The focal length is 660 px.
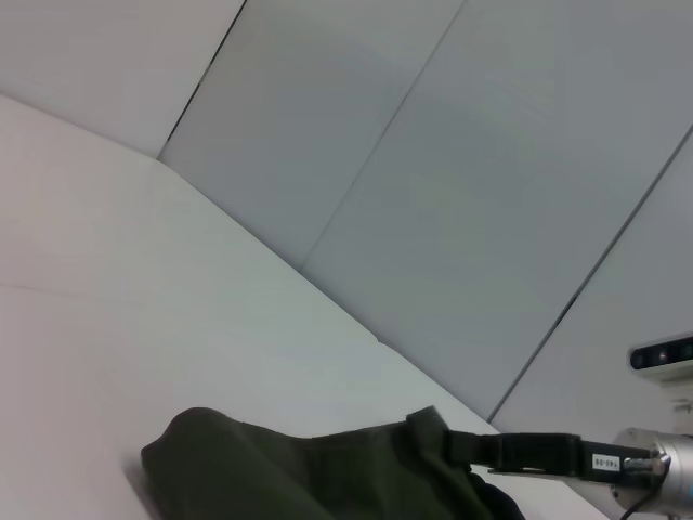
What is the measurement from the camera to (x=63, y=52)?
1015 mm

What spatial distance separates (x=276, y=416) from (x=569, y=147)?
1.901 feet

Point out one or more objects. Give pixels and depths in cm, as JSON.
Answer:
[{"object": "raised fabric", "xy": [314, 477], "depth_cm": 42.4}]

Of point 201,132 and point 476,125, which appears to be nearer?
point 476,125

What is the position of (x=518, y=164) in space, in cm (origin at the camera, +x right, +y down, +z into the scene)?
(24.6, -13.8, 91.0)

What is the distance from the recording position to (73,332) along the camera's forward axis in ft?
1.469

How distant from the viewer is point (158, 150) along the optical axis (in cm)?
122.5

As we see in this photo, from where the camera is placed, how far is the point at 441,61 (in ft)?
3.234

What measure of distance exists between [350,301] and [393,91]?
0.331 m

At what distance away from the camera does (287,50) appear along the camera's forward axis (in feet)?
3.700

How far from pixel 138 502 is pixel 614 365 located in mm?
660

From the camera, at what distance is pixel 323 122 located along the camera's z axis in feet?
3.537

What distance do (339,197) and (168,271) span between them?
0.418 m

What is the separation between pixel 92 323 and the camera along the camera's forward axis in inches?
18.76

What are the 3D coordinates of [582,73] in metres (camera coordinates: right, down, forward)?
(0.322, -0.254, 0.882)

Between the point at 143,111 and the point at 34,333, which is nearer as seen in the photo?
the point at 34,333

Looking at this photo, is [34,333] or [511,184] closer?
[34,333]

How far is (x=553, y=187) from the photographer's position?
2.895ft
